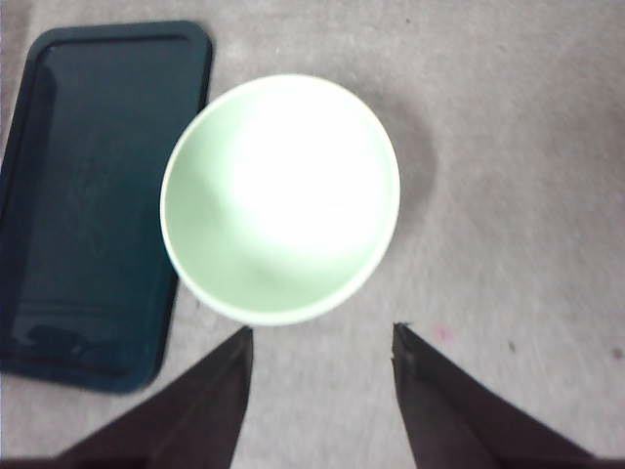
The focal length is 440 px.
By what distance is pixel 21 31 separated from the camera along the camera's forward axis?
37.8 cm

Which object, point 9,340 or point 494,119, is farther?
point 9,340

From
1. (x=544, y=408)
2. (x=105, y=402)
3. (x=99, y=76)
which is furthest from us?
(x=99, y=76)

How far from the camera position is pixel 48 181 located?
1.102ft

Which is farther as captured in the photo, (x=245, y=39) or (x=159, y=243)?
(x=245, y=39)

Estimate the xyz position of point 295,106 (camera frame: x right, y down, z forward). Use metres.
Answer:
(-0.016, -0.078, 0.272)

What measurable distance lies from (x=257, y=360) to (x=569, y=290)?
0.19 metres

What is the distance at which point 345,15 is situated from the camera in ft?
1.03

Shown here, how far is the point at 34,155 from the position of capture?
0.34m

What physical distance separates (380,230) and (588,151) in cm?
13.6

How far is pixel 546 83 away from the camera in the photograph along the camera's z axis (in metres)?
0.27

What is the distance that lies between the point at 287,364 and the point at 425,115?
0.18 metres

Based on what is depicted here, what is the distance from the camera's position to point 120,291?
1.004 ft

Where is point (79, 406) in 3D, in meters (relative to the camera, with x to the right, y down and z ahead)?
(-0.163, 0.118, 0.300)

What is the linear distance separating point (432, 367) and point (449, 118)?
0.22 meters

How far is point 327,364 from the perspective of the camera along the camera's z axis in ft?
0.89

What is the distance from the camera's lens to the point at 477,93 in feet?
0.93

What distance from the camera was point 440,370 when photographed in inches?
3.77

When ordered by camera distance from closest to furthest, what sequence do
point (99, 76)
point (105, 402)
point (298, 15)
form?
point (105, 402) → point (298, 15) → point (99, 76)

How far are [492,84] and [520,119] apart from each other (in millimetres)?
29

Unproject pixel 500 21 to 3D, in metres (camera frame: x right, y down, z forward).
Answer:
(0.116, -0.137, 0.288)

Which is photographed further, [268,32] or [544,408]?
[268,32]

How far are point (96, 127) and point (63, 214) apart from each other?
7.0cm
